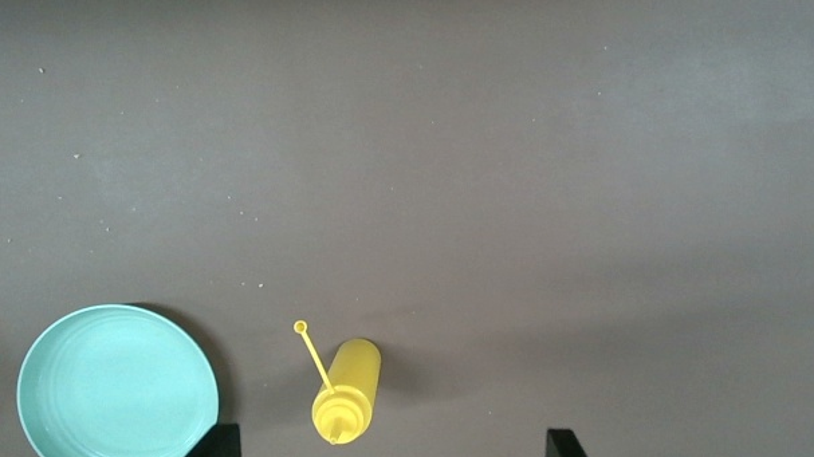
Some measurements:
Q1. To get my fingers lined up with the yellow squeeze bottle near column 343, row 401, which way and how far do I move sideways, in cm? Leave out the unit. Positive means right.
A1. -5.6

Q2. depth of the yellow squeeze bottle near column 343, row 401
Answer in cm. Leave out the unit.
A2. 40.6

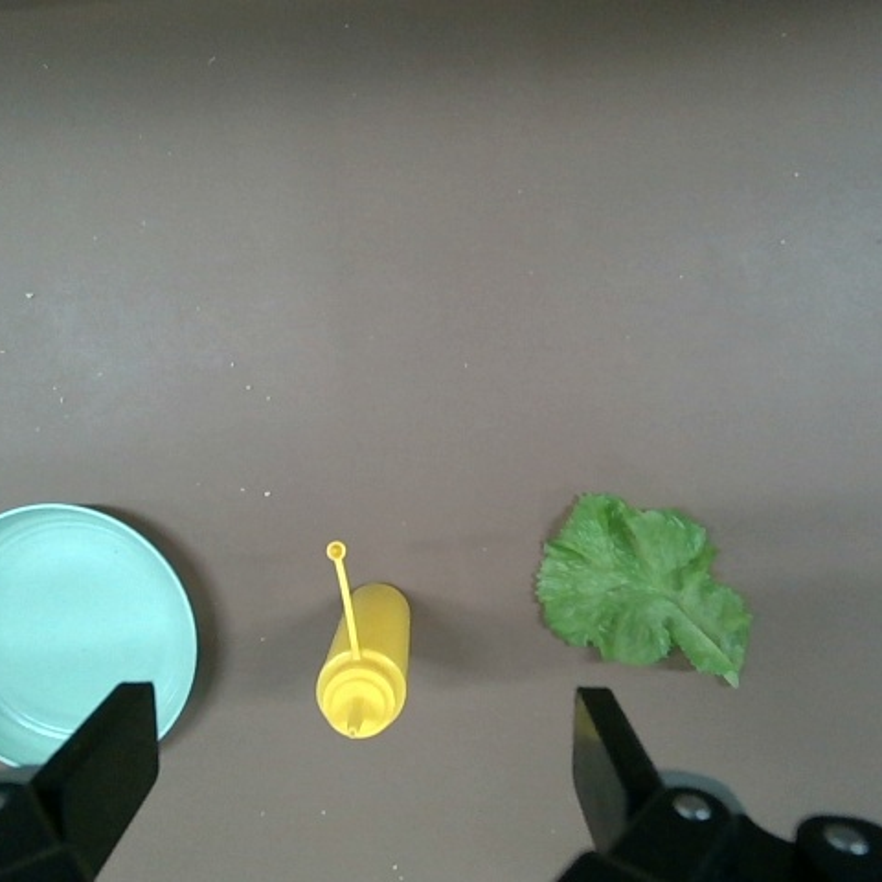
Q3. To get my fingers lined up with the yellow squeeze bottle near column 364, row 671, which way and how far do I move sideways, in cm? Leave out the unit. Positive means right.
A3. -1.6

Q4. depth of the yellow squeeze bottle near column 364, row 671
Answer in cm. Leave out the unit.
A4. 36.6

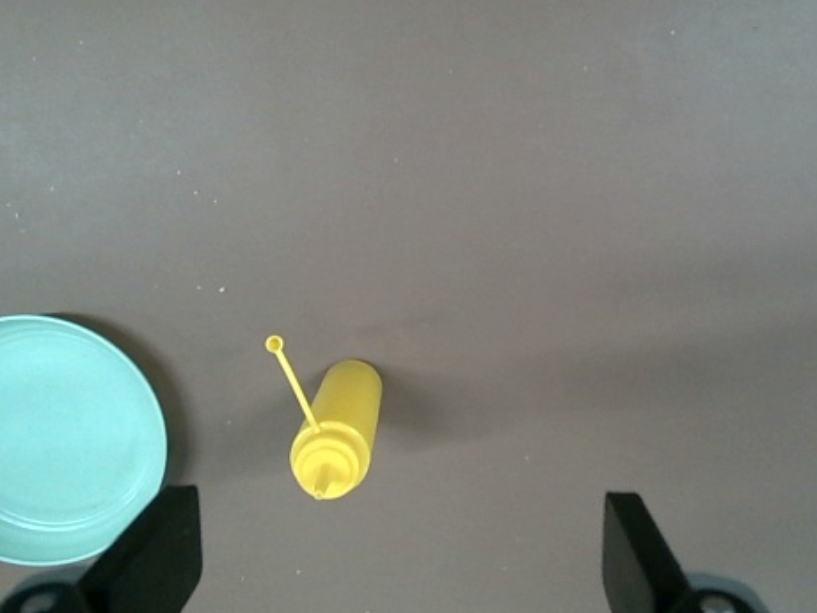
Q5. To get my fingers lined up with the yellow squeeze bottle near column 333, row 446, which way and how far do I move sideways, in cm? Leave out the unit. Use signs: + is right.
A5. -5.8

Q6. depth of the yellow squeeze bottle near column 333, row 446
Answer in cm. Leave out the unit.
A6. 40.3

